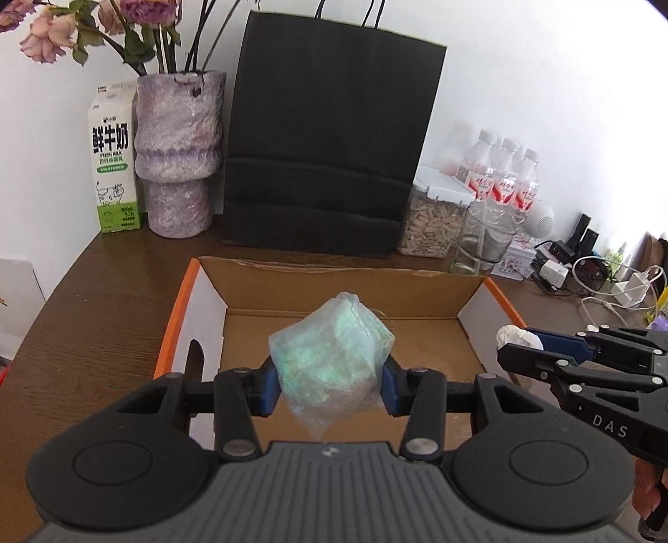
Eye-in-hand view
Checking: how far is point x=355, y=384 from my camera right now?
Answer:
Measured from the camera, point x=355, y=384 is 12.4 centimetres away.
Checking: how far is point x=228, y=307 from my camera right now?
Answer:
From where the picture was taken, point x=228, y=307 is about 32.4 centimetres away.
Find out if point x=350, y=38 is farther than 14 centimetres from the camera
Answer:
Yes
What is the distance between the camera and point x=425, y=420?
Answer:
Point x=425, y=420 lies at roughly 7.0 centimetres from the camera.
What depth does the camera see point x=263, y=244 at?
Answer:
From the lens, point x=263, y=244 is about 44.9 centimetres away.
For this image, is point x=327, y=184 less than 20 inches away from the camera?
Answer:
Yes
